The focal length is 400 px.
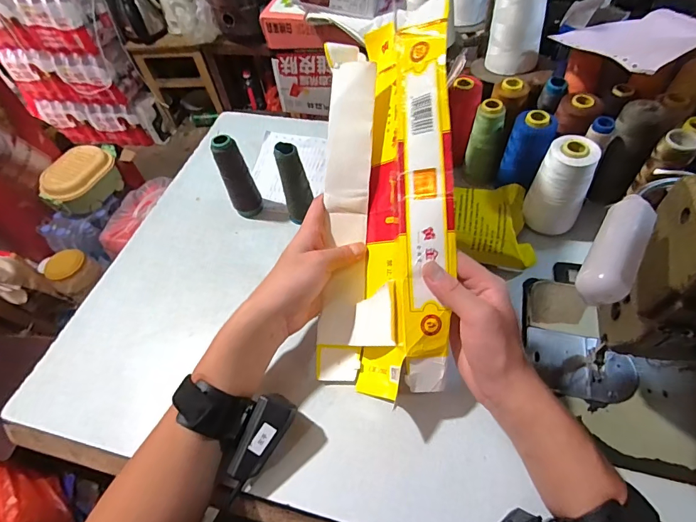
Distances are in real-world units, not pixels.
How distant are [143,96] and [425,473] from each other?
6.971 ft

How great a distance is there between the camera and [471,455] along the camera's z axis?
13.54 inches

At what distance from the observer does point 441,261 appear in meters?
0.324

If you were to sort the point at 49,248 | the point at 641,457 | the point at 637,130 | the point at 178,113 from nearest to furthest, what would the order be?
1. the point at 641,457
2. the point at 637,130
3. the point at 49,248
4. the point at 178,113

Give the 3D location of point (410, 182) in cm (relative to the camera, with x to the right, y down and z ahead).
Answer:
(5.3, -6.6, 33.2)

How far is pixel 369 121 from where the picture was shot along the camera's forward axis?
0.389 meters

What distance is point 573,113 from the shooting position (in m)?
0.455

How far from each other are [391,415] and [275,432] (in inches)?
4.25

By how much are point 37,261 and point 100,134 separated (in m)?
0.894

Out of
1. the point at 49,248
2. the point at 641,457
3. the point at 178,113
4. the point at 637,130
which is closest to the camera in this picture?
the point at 641,457

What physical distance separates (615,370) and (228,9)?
177.0cm

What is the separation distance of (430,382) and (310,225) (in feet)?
0.595

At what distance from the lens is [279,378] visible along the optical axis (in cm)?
40.2

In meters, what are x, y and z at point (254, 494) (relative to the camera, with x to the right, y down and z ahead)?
(-0.080, 0.200, 0.342)

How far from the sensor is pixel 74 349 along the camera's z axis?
0.442m

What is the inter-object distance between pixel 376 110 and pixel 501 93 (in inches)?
7.96

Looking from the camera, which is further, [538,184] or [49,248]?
[49,248]

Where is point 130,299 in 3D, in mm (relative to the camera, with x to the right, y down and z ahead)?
(-252, 45, 470)

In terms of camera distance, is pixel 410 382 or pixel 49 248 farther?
pixel 49 248

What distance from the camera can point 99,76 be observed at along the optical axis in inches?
68.15

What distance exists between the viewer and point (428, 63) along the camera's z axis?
327 millimetres

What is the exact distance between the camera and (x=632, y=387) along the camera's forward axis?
1.169 ft

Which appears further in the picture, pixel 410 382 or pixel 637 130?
pixel 637 130
